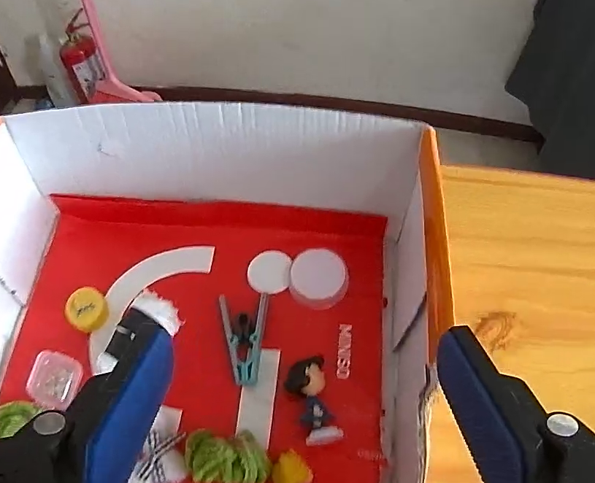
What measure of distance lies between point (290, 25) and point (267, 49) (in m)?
0.12

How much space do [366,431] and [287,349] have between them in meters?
0.07

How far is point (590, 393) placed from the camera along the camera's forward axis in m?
0.26

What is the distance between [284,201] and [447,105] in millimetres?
1234

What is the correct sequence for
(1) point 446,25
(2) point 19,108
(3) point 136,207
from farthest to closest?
(2) point 19,108, (1) point 446,25, (3) point 136,207

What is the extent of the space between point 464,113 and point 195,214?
128.6 centimetres

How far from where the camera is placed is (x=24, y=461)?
63mm

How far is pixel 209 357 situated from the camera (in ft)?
0.91

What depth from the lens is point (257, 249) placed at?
318 millimetres

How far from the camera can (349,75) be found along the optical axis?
132.0cm

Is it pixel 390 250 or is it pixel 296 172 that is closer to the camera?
pixel 296 172

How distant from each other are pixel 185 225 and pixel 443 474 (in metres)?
0.25

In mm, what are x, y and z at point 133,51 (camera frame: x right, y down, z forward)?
(-548, -624, 1330)

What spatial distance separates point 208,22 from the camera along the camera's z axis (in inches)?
47.95

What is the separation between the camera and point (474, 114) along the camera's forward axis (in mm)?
1364

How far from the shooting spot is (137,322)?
266 mm

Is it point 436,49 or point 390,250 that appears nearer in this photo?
point 390,250

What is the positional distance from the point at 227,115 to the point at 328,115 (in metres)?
0.06

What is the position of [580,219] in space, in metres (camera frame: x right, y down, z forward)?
(0.246, -0.016, 0.337)

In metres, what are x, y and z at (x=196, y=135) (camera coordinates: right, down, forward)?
(-0.061, -0.064, 0.263)

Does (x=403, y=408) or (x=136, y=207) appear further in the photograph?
(x=136, y=207)

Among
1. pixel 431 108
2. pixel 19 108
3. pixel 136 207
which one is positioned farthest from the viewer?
pixel 19 108

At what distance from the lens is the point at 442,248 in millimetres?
187
